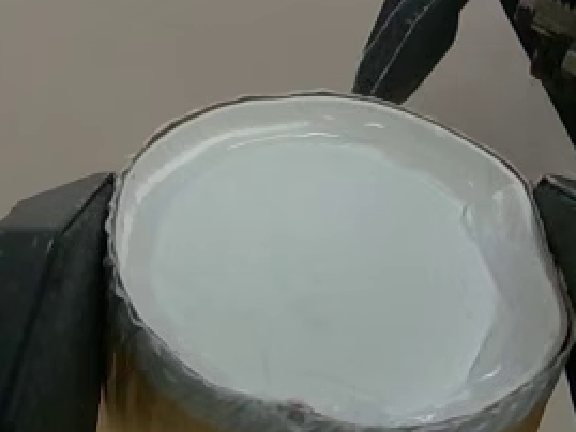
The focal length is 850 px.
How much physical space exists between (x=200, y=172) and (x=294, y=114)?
17mm

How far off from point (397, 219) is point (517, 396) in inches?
1.06

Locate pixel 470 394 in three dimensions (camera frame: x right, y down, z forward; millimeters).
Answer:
(17, 17, 84)

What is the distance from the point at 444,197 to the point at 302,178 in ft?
0.058

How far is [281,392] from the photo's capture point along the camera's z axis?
0.267 ft

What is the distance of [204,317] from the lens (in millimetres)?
88

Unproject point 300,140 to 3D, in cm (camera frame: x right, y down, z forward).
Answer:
(0.2, -1.0, 11.3)

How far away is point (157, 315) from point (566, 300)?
0.145 feet

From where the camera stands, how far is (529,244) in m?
0.101

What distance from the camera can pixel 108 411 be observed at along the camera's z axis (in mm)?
94

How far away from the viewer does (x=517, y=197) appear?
0.106m

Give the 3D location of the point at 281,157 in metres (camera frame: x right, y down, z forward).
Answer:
(-0.001, -0.008, 0.111)

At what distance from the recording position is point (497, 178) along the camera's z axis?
10.9cm

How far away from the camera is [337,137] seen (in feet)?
0.372

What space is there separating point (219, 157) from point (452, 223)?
3.0cm

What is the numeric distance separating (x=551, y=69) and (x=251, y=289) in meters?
0.174

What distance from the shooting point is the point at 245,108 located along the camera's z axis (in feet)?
0.377

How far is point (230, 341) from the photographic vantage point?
86mm
